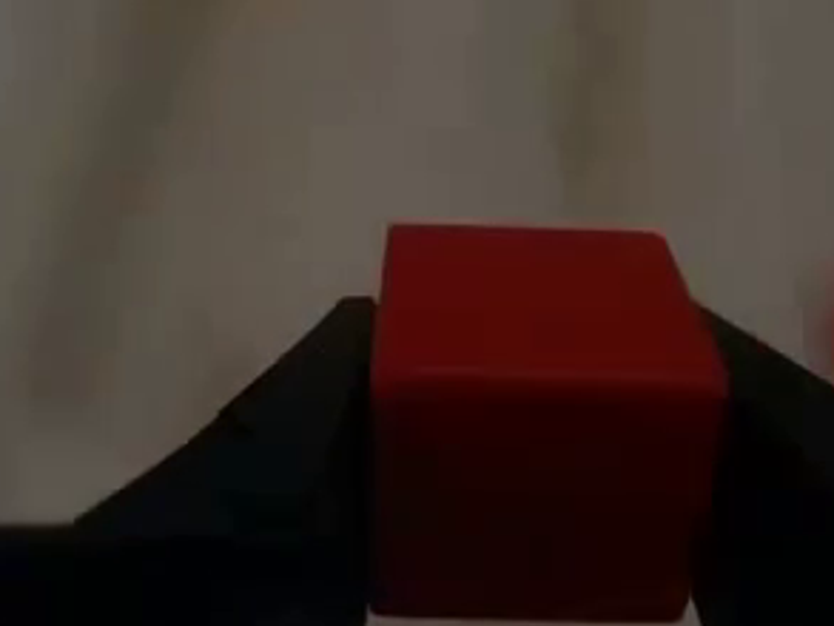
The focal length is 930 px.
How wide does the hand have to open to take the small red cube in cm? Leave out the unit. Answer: 3.1
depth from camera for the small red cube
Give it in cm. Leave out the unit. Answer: 8.1
